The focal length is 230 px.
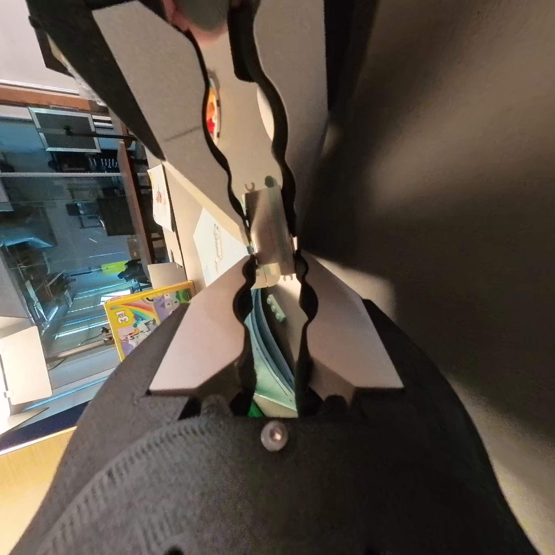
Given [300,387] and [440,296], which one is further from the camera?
[300,387]

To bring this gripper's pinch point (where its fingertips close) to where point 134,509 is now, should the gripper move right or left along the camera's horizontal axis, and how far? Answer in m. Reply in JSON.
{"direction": "left", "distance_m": 0.025}

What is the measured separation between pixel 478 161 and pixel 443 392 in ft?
0.233

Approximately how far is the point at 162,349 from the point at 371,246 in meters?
0.098

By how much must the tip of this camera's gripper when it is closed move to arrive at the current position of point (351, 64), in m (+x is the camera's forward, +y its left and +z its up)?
(-0.052, -0.031, 0.076)

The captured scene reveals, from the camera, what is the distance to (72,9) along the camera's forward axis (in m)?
0.063

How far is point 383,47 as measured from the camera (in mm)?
88

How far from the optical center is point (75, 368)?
4.196m

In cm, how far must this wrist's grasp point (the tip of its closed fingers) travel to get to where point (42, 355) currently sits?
74.9

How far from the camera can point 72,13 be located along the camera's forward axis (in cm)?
6.4

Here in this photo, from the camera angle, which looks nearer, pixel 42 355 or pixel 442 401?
pixel 442 401

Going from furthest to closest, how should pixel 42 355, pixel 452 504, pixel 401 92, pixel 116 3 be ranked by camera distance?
pixel 42 355
pixel 401 92
pixel 116 3
pixel 452 504

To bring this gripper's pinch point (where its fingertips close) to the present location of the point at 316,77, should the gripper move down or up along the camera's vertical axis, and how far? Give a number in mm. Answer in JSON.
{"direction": "up", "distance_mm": 60}

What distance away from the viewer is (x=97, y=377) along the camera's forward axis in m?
4.294

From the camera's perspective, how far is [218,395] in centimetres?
6.0

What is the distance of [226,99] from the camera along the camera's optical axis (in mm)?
192

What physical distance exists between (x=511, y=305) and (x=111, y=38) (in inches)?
5.80

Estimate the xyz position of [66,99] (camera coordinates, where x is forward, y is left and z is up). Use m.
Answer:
(3.533, 3.204, 2.708)

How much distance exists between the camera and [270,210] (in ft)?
0.402

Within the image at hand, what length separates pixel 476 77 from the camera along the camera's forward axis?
6.9 centimetres

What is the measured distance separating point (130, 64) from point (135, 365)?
92 millimetres

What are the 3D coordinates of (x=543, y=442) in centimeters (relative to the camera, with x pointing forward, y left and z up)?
(7.6, -8.7, -5.4)

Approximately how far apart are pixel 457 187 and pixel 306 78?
2.65 inches

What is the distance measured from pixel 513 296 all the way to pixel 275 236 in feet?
0.317

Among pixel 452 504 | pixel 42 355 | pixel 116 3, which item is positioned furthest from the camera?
pixel 42 355

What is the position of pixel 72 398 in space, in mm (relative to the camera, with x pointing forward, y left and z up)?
(3936, 3457, -2045)

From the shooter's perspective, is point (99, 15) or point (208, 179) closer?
point (99, 15)
